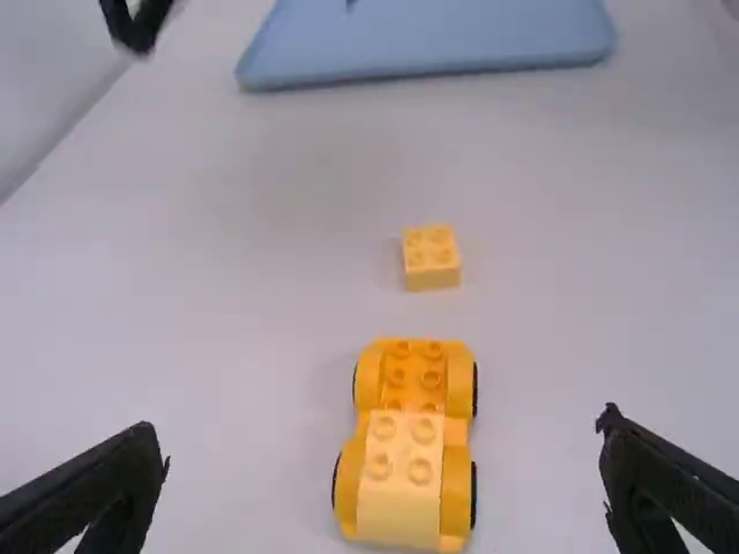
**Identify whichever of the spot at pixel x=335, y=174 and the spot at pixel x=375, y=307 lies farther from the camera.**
the spot at pixel x=335, y=174

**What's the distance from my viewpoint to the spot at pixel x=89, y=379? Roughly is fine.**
about 11 in

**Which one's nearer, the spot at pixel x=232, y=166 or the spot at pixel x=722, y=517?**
the spot at pixel x=722, y=517

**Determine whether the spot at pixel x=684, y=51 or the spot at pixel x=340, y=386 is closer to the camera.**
the spot at pixel x=340, y=386

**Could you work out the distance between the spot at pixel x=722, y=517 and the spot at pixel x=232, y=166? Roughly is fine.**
about 16 in

